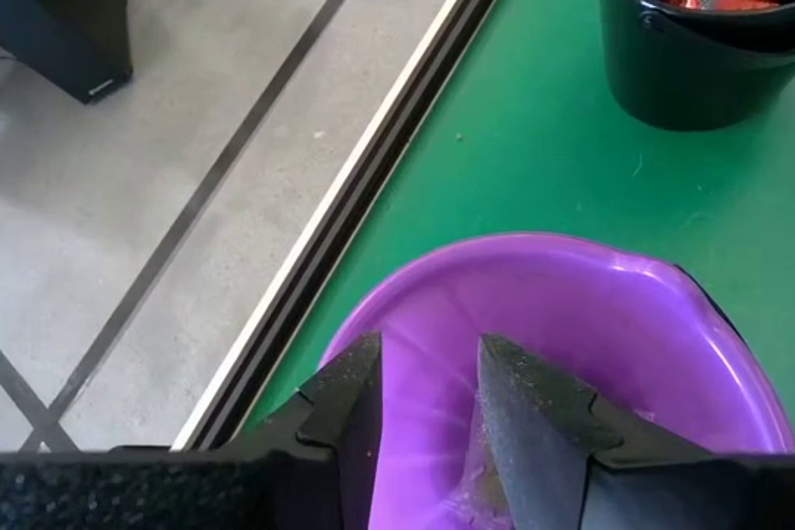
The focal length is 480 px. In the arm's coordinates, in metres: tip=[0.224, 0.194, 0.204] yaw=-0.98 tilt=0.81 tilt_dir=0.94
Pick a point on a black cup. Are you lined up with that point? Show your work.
Black cup: at (702, 65)
Going straight down, the gripper lands at: (523, 425)
Error right in the picture ≈ 0.117 m
Error up in the picture ≈ 0.166 m
Picture right, in the arm's axes = (cos(yaw), sin(yaw)) = (cos(-0.98), sin(-0.98)) = (0.557, -0.830)
Picture up, in the arm's axes = (-sin(yaw), cos(yaw)) = (0.830, 0.557)
Move = error right * picture right + error up * picture up = 0.117 * (0.557, -0.830) + 0.166 * (0.830, 0.557) = (0.203, -0.005) m
Target = tip + move = (0.224, 0.194) + (0.203, -0.005) = (0.427, 0.189) m
Length of the move = sqrt(0.203^2 + (-0.005)^2) = 0.203 m
Lined up (within 0.02 m)? 0.203 >= 0.02, so no
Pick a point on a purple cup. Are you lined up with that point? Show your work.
Purple cup: at (598, 306)
Going straight down, the gripper lands at: (523, 425)
Error right in the picture ≈ 0.045 m
Error up in the picture ≈ 0.037 m
Picture right, in the arm's axes = (cos(yaw), sin(yaw)) = (cos(-0.98), sin(-0.98)) = (0.557, -0.830)
Picture up, in the arm's axes = (-sin(yaw), cos(yaw)) = (0.830, 0.557)
Move = error right * picture right + error up * picture up = 0.045 * (0.557, -0.830) + 0.037 * (0.830, 0.557) = (0.056, -0.017) m
Target = tip + move = (0.224, 0.194) + (0.056, -0.017) = (0.280, 0.177) m
Length of the move = sqrt(0.056^2 + (-0.017)^2) = 0.059 m
Lined up (within 0.02 m)? 0.059 >= 0.02, so no
